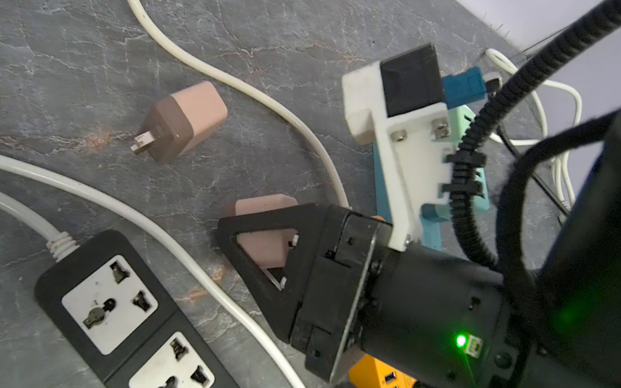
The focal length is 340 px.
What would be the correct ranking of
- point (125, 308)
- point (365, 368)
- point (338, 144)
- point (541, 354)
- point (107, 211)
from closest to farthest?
point (541, 354)
point (125, 308)
point (107, 211)
point (365, 368)
point (338, 144)

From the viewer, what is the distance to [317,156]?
31.9 centimetres

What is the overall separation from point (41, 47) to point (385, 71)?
204 mm

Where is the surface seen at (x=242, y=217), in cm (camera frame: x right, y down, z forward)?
(-4.0, 1.3, 19.6)

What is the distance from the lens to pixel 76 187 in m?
0.18

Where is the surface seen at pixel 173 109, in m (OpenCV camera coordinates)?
(-0.081, -0.046, 0.195)

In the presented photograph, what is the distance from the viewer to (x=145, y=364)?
16.0cm

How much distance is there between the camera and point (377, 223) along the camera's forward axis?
0.15 m

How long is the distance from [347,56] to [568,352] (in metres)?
0.32

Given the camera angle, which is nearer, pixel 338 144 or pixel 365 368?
pixel 365 368

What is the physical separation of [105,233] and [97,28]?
14.2 centimetres

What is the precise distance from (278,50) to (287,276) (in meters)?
0.23

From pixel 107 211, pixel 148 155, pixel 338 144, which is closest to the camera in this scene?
pixel 107 211

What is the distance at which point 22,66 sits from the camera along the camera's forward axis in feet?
0.60

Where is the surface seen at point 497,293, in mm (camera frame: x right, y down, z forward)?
(71, 37, 149)

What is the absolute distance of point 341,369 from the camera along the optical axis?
152 mm

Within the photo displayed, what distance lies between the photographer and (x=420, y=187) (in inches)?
6.95

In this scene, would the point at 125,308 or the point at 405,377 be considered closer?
the point at 125,308

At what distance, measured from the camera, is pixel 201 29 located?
275 millimetres

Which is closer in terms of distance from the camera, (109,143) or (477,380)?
(477,380)

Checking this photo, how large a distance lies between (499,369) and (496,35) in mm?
654

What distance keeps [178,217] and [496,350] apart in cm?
18.1

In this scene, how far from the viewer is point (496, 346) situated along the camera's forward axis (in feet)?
0.46
